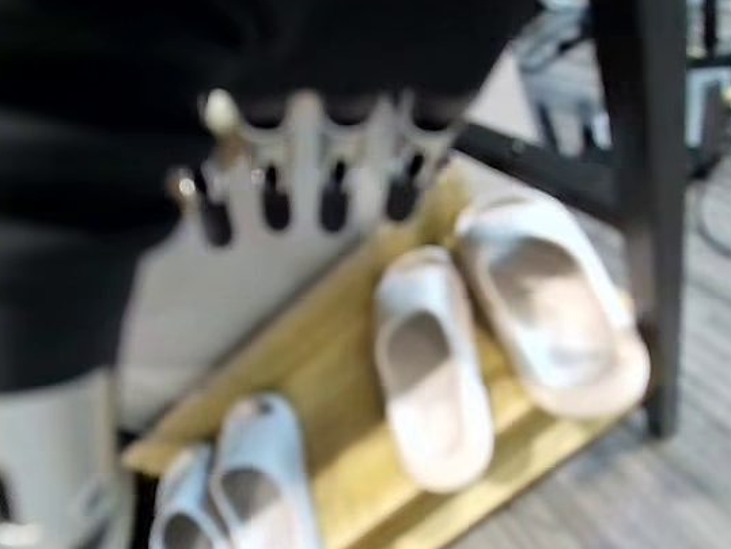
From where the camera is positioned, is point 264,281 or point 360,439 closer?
point 360,439

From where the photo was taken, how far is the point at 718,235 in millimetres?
733

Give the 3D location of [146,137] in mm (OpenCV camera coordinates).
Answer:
(-34, -22, 66)

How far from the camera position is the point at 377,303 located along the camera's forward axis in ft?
1.67

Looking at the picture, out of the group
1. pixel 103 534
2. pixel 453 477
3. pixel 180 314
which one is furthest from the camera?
pixel 180 314

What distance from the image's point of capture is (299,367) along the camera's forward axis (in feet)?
1.90

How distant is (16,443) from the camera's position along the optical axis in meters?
0.10

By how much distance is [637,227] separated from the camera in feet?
0.98

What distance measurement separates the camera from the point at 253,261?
0.54 m

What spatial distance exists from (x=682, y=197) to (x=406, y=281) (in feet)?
0.85

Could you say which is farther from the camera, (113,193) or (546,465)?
(546,465)

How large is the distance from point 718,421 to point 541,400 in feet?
1.17

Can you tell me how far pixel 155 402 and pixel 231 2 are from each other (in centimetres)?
61.7

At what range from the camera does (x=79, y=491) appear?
4.65 inches

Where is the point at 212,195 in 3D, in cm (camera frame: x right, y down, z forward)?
(-7.1, -3.7, 19.5)

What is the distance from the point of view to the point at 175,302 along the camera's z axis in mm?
521

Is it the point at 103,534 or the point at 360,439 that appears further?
the point at 360,439

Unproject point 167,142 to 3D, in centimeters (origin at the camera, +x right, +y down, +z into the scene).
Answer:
(-3.3, -2.2, 6.9)

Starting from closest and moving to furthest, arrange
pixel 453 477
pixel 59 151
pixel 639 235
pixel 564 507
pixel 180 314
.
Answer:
pixel 59 151
pixel 639 235
pixel 453 477
pixel 180 314
pixel 564 507

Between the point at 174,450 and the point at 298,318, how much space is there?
0.833 ft

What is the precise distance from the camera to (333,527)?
17.00 inches

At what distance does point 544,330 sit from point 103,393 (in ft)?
1.31

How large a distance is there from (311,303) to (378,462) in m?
0.22
